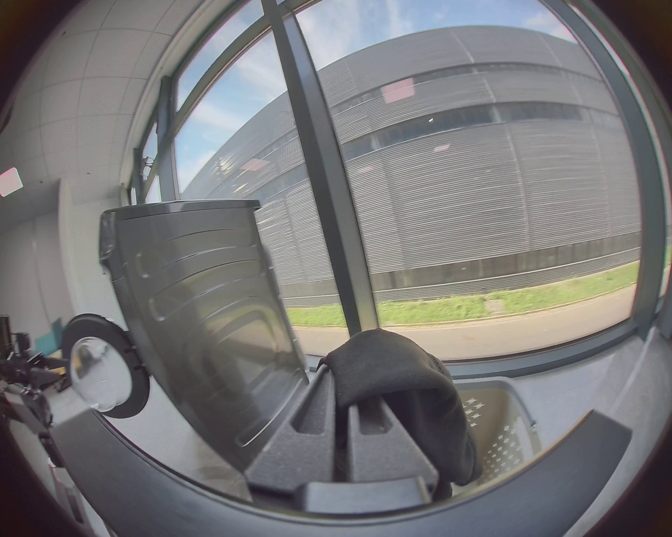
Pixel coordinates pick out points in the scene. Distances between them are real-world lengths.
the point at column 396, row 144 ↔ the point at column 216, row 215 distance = 59.2 centimetres
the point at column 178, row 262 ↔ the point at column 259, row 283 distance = 21.8 centimetres
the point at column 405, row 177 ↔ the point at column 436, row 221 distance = 17.8 centimetres
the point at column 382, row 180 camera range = 58.5 centimetres
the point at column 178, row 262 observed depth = 29.4 centimetres
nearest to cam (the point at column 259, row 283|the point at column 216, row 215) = the point at column 216, row 215
